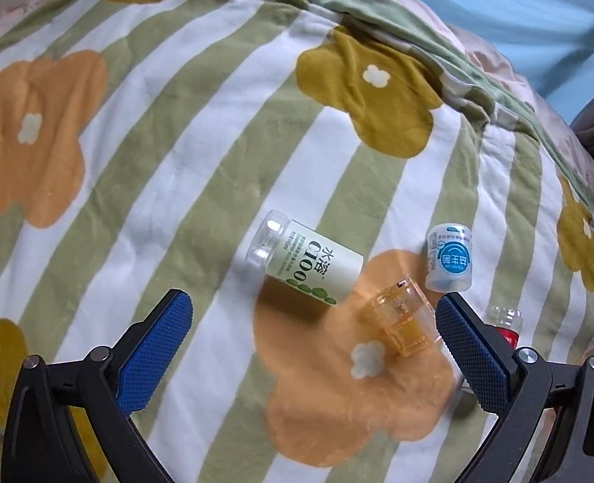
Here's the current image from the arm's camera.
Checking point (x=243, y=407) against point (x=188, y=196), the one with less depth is point (x=243, y=407).
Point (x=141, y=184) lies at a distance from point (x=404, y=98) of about 404 millimetres.
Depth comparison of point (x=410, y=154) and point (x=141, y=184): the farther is point (x=410, y=154).
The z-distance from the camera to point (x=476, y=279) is 356 millimetres.
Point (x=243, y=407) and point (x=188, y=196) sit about 238 millimetres from each other.
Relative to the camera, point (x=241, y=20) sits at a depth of 386 millimetres.
